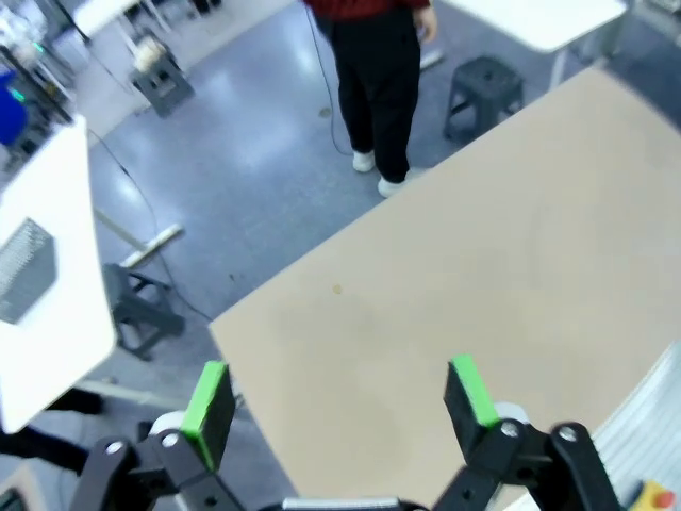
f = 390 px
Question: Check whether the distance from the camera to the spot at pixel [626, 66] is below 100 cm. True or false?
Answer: False.

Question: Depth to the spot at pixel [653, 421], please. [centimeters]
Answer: Approx. 57.0 cm.

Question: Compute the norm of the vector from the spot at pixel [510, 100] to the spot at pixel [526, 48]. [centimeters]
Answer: Approx. 104.1 cm.

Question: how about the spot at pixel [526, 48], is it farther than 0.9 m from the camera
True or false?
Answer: True.

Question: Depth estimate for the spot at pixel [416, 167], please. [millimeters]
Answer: Approx. 1851 mm.

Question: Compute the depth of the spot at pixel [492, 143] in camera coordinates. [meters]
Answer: Approx. 0.778 m.

